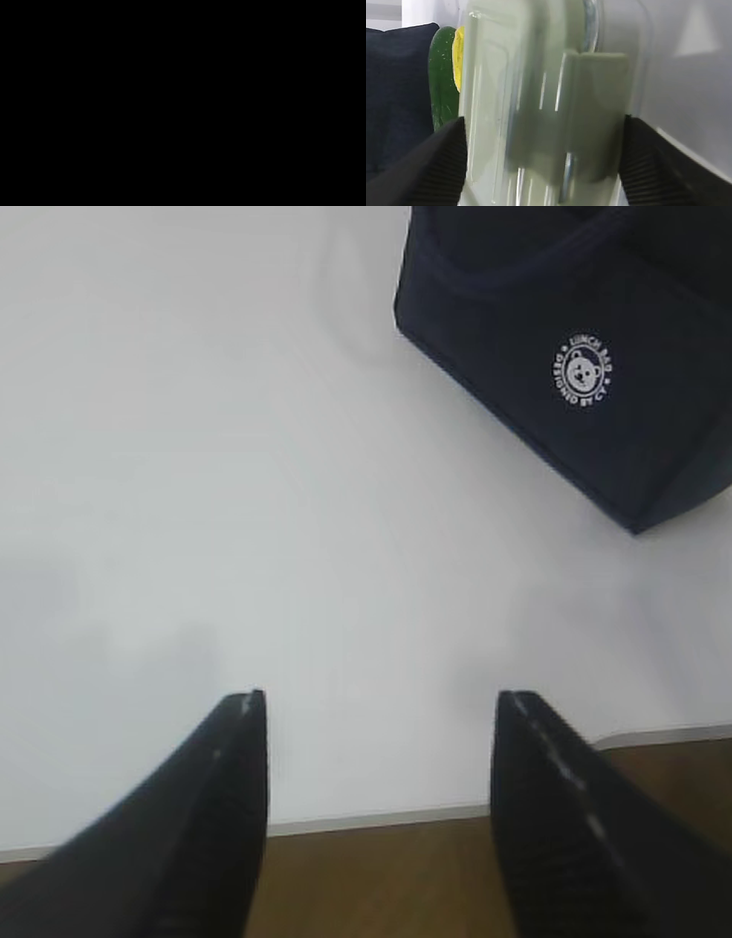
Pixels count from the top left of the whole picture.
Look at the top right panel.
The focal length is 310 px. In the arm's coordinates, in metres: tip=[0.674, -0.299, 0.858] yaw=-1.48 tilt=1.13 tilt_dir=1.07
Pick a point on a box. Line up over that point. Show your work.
Box: at (531, 109)
Going straight down, the gripper lands at: (541, 137)
Gap right in the picture: about 0.010 m, after correcting for the viewing angle (in raw pixels, the point is left of the landing spot)
Gap up in the picture: about 0.011 m
Picture right, in the arm's axes = (cos(yaw), sin(yaw)) = (cos(-1.48), sin(-1.48)) = (0.091, -0.996)
Picture up, in the arm's axes = (-sin(yaw), cos(yaw)) = (0.996, 0.091)
Move = gap right * picture right + gap up * picture up = 0.010 * (0.091, -0.996) + 0.011 * (0.996, 0.091) = (0.012, -0.009) m
Goal = tip + move = (0.674, -0.299) + (0.012, -0.009) = (0.686, -0.308) m
Length of the move = sqrt(0.012^2 + (-0.009)^2) = 0.015 m
Lined up to begin with (within 0.02 m)? 0.015 < 0.02, so yes
